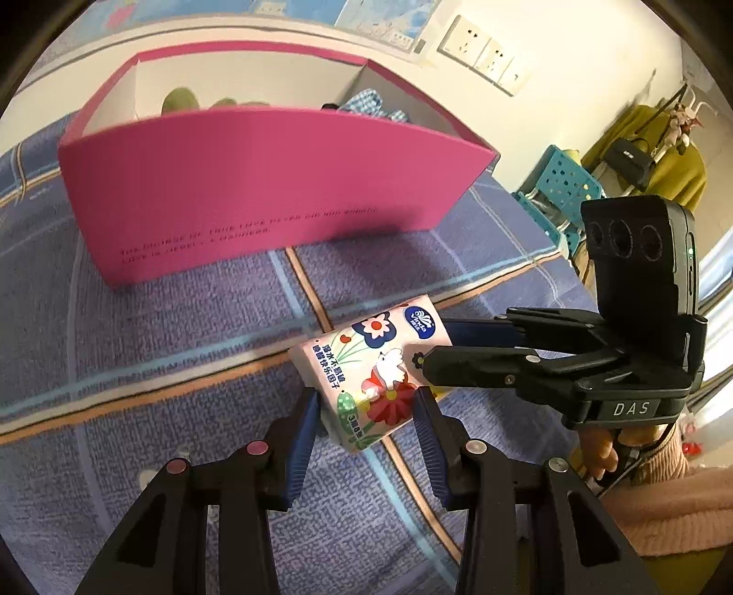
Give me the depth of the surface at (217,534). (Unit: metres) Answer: approximately 0.090 m
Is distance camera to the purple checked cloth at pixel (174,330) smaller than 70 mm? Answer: no
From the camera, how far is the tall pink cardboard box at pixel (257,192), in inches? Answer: approximately 5.2 in
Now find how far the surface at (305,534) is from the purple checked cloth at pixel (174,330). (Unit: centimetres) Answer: approximately 12.9 cm
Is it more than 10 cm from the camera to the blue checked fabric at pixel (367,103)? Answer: yes
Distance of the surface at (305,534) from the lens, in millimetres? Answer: approximately 106 mm
